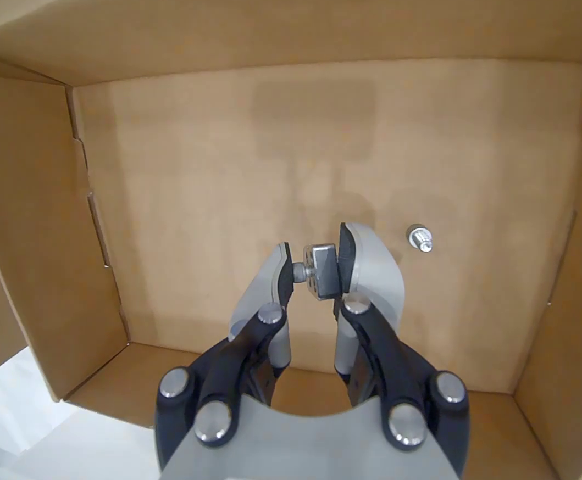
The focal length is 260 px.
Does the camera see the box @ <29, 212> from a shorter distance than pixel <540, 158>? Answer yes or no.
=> No
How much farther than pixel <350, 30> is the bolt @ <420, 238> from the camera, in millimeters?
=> Approx. 36 mm
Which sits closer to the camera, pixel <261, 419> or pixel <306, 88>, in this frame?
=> Pixel <261, 419>
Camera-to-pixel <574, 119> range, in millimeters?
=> Approx. 113 mm
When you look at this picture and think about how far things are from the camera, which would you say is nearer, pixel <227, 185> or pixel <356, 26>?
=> Pixel <356, 26>
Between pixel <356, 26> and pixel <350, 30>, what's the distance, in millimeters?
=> Approx. 3 mm
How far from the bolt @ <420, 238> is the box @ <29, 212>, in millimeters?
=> Approx. 224 mm
